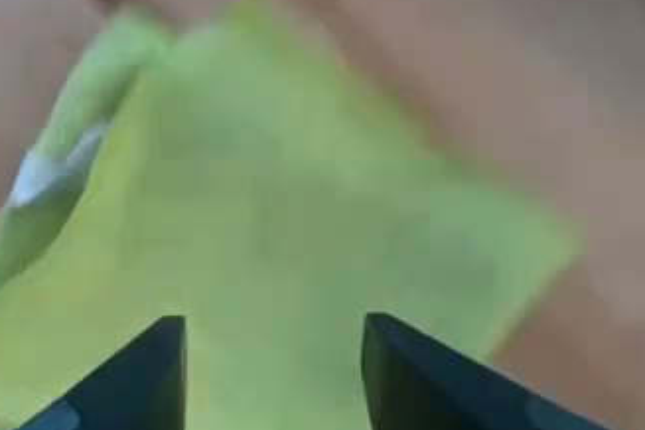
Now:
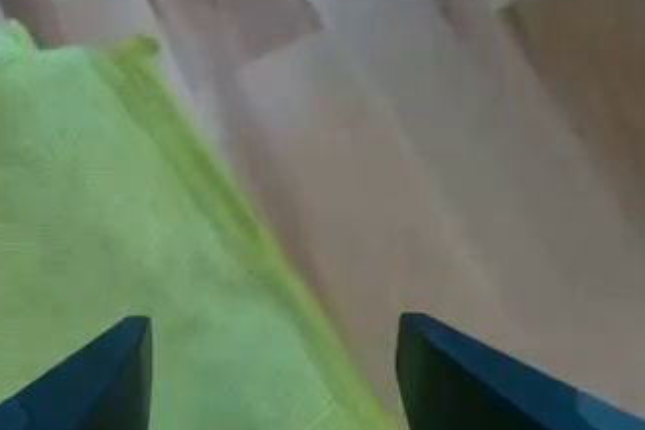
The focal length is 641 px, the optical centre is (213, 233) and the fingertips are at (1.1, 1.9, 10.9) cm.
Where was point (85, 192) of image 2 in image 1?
[274, 148]
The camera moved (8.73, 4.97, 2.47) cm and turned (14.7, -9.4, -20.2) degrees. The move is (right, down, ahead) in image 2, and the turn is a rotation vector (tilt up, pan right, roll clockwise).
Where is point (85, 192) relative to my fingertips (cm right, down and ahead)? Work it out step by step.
In image 1: (274, 148)
Lens distortion: small
Corrected for the turn = (274, 148) rotated by (-14.7, 9.4, 20.2) degrees = (379, 357)
Parallax in x = 379 - 85 = 294 px
Pixels from centre = 379 - 213 = 166 px
Depth = (focal length · move right - pixels from centre · move ahead) / parallax = (641 · 8.73 - 166 · 2.47) / 294 = (5595.93 - 410.02) / 294 = 5185.91 / 294 = 17.6 cm
Right of the camera = (x - centre x) · depth / focal length = (85 - 213) · 17.6 / 641 = -3.5 cm
Down from the camera = (y - centre y) · depth / focal length = (192 - 233) · 17.6 / 641 = -1.1 cm
Offset = (right, down, depth) - fingertips = (-3.5, -1.1, 17.6) - (1.1, 1.9, 10.9) = (-4.6, -3.0, 6.7) cm
Between the fingers? no
